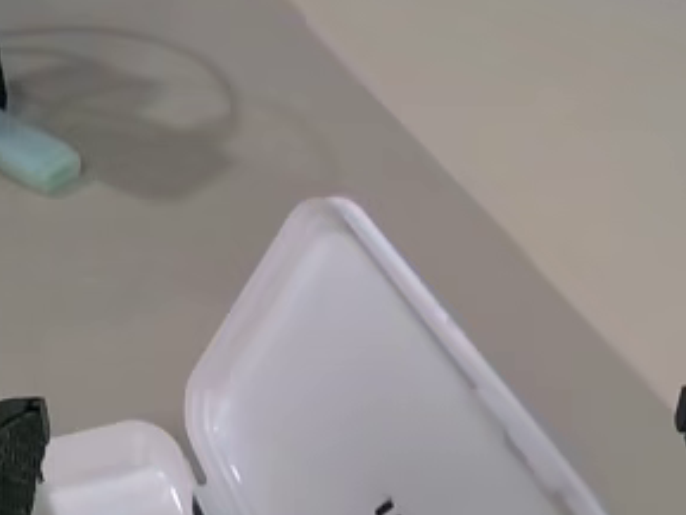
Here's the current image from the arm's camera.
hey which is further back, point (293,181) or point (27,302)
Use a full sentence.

Between point (293,181) and point (27,302), the greater distance from the camera belongs to point (293,181).

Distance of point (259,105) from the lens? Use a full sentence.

The scene depth at point (259,105) is 46.4 centimeters.

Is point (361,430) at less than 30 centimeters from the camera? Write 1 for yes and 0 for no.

1

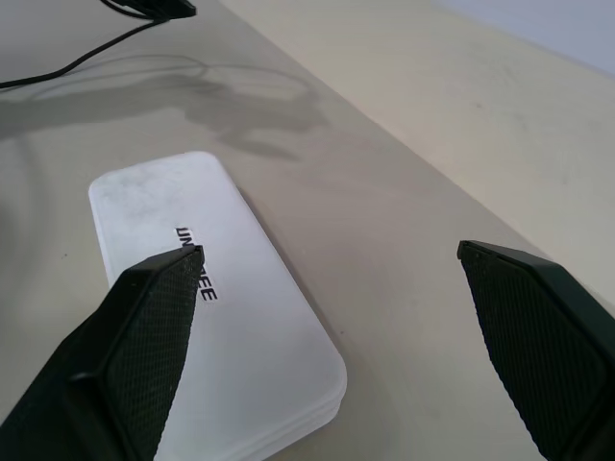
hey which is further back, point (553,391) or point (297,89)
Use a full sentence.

Between point (553,391) and point (297,89), the greater distance from the camera belongs to point (297,89).

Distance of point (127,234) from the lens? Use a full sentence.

The scene depth at point (127,234) is 20.6 centimeters.

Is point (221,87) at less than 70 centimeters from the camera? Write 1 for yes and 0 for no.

1

